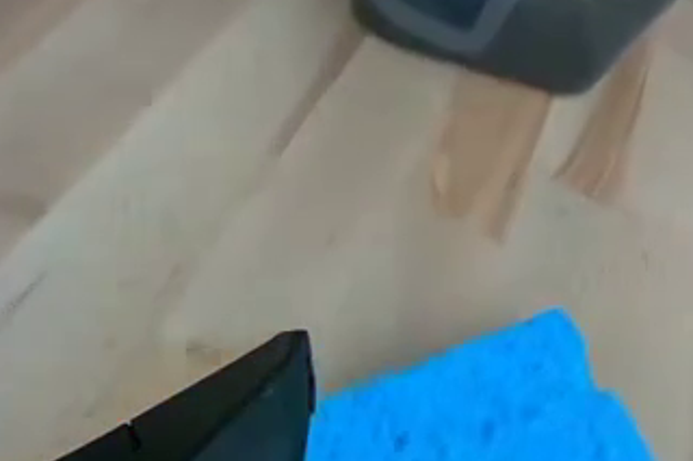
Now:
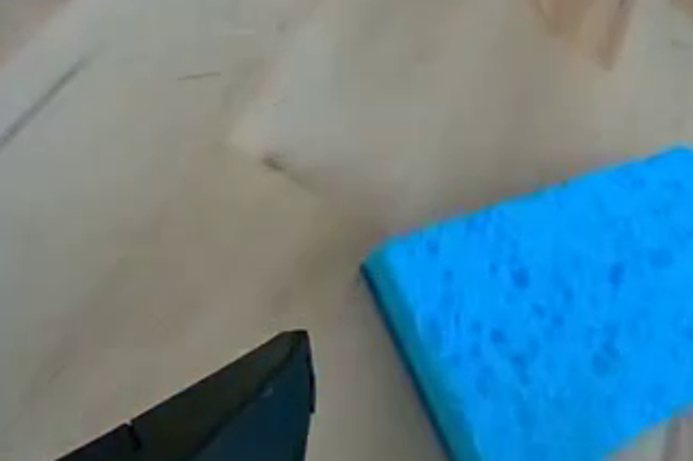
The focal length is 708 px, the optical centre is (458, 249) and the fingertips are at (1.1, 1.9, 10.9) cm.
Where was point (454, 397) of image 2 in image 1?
out of view
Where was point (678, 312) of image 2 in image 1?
[548, 458]
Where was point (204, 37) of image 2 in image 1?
[142, 245]
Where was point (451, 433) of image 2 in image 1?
out of view
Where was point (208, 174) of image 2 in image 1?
[140, 361]
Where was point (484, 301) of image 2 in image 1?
out of view
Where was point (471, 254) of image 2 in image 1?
[357, 421]
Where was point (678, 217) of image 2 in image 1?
[551, 373]
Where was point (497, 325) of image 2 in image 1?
out of view
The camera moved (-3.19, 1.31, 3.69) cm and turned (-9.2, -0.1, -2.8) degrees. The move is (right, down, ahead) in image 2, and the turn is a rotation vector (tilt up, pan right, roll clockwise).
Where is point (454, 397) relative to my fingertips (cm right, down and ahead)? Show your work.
Match in image 1: out of view, so can't triangulate
Depth by eye ≈ 14.6 cm
Right of the camera = (x − centre x) × depth / focal length = (454 − 458) × 14.6 / 708 = -0.1 cm
Down from the camera = (y − centre y) × depth / focal length = (397 − 249) × 14.6 / 708 = 3.1 cm
Offset = (right, down, depth) − fingertips = (-0.1, 3.1, 14.6) − (1.1, 1.9, 10.9) = (-1.2, 1.2, 3.7) cm
Between the fingers? no
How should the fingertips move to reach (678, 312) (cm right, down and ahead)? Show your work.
Match in image 1: (548, 458)
Lens distortion: small
With the camera's turn undone = (548, 458) rotated by (9.2, 0.1, 2.8) degrees = (539, 343)
Disparity in x = 539 − 678 = -139 px
Pixels from centre = 539 − 458 = 81 px
Depth = (focal length × move right − pixels from centre × move ahead) / disparity = (708 × (-3.19) − 81 × 3.69) / (-139) = (-2258.52 − 298.89) / (-139) = -2557.41 / (-139) = 18.4 cm
Right of the camera = (x − centre x) × depth / focal length = (678 − 458) × 18.4 / 708 = 5.7 cm
Down from the camera = (y − centre y) × depth / focal length = (312 − 249) × 18.4 / 708 = 1.6 cm
Offset = (right, down, depth) − fingertips = (5.7, 1.6, 18.4) − (1.1, 1.9, 10.9) = (4.6, -0.3, 7.5) cm
Between the fingers? no
